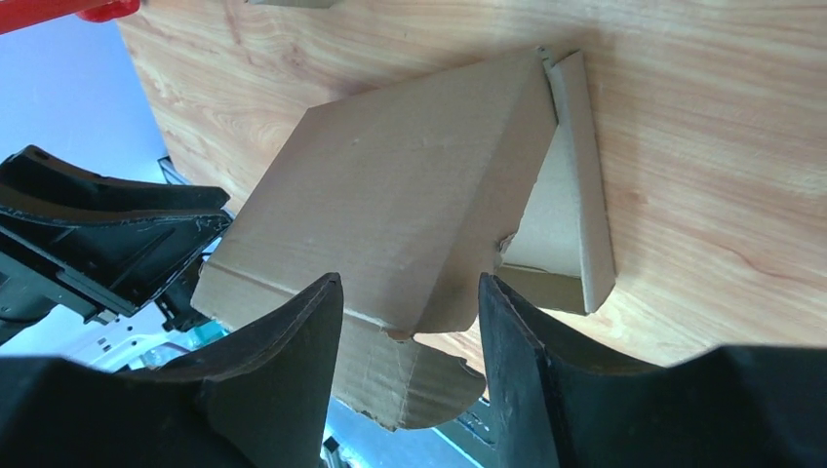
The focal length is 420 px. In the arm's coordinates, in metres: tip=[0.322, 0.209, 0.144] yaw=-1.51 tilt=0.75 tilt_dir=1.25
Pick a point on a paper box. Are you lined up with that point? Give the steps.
Paper box: pixel (400, 187)
Where the gripper would land, going straight down: (400, 276)
Gap right in the image: about -0.031 m
Gap up in the image: about 0.010 m
Image right, in the arm's axes = (cos(yaw), sin(yaw)) = (cos(-1.51), sin(-1.51)) = (0.061, -0.998)
Image up, in the arm's axes = (-sin(yaw), cos(yaw)) = (0.998, 0.061)
Move = gap right * image right + gap up * image up = -0.031 * (0.061, -0.998) + 0.010 * (0.998, 0.061) = (0.008, 0.032) m
New position = tip + move = (0.322, 0.209) + (0.008, 0.032) = (0.330, 0.241) m
Length of the move = sqrt(0.008^2 + 0.032^2) = 0.033 m
Lined up (within 0.02 m)? 0.033 >= 0.02, so no
